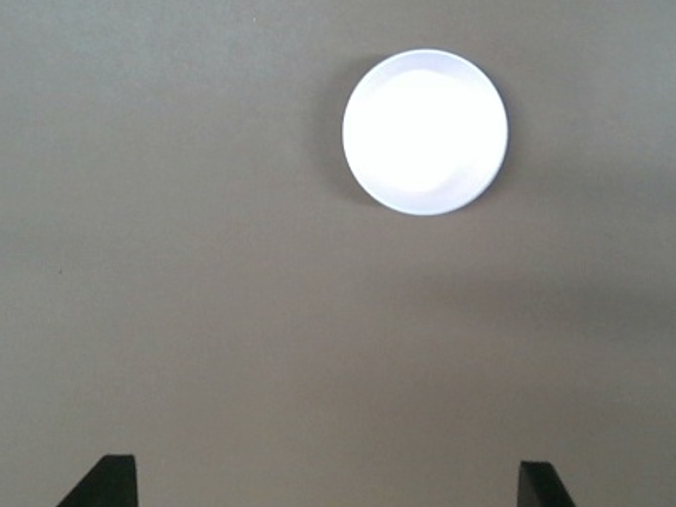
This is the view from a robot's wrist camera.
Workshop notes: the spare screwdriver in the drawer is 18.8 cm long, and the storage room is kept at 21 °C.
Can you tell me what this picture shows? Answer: A round white dish sits on a plain greyish-brown surface, with the tips of two dark gripper fingers showing at the bottom edge.
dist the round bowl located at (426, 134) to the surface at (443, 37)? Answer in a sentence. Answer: The 3D distance between the round bowl located at (426, 134) and the surface at (443, 37) comes to 3.0 in.
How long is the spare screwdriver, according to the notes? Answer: 18.8 cm
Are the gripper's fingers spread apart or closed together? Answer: Spread apart
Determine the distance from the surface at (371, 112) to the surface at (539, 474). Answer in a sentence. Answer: From the surface at (371, 112) to the surface at (539, 474) it is 15.3 in.
